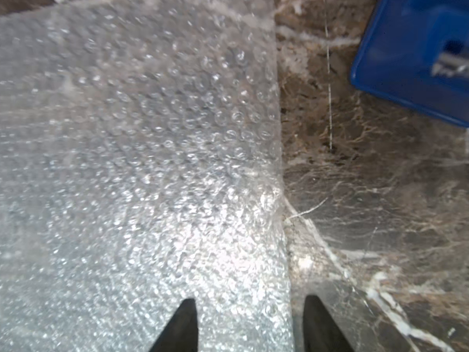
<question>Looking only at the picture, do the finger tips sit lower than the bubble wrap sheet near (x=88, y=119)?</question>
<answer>Yes.</answer>
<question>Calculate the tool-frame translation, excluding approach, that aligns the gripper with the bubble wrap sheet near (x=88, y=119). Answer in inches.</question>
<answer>The in-plane displacement from the gripper axis to the bubble wrap sheet near (x=88, y=119) amounts to 4.2 in left and 1.3 in up.</answer>
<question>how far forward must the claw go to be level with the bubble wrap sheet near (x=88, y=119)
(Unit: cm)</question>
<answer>10.2 cm.</answer>
